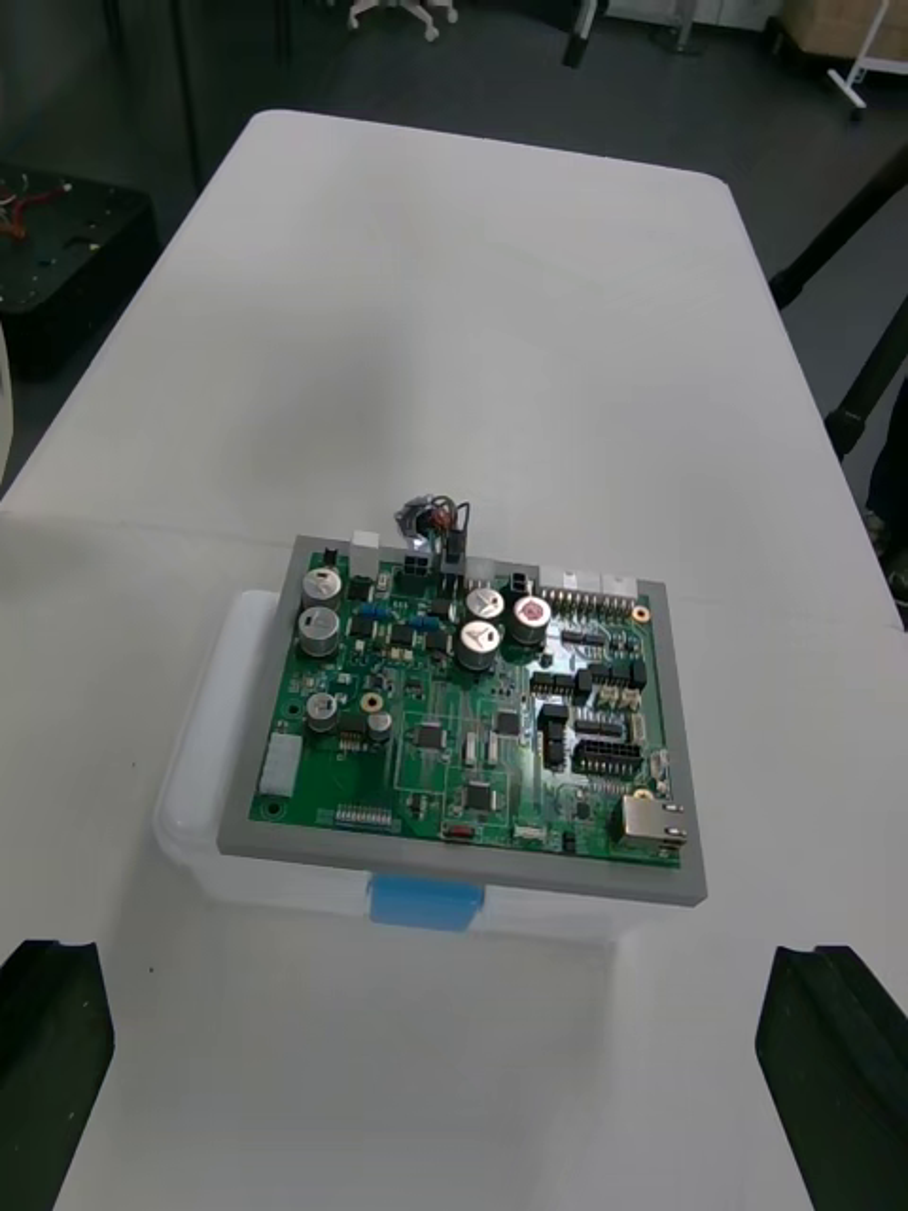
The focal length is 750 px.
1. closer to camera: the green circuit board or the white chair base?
The green circuit board, by the look of it.
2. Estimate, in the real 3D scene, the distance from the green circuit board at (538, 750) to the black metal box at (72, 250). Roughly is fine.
That's roughly 202 cm.
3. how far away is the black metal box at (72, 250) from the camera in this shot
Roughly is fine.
It's 183 cm away.
